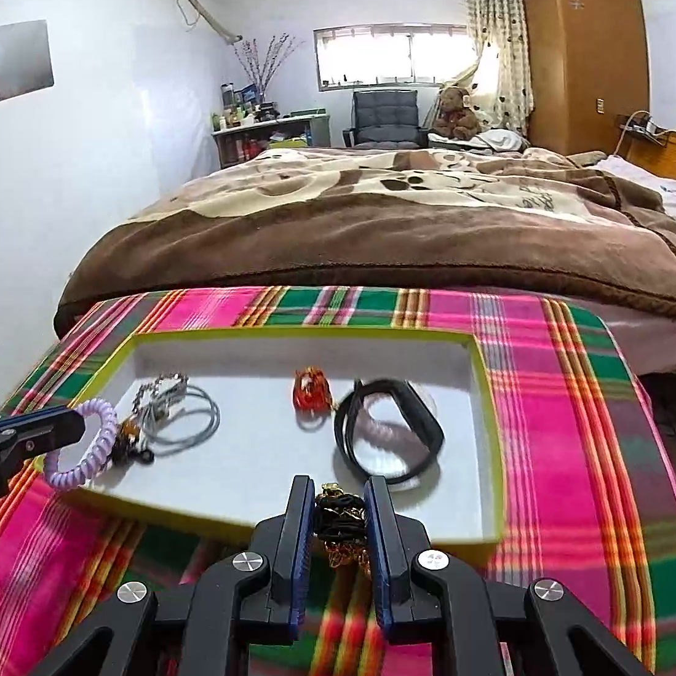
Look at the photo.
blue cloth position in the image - No blue cloth in this image.
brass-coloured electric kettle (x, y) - Not in the image.
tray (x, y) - (489, 424)
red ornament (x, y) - (312, 390)
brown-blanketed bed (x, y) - (400, 227)
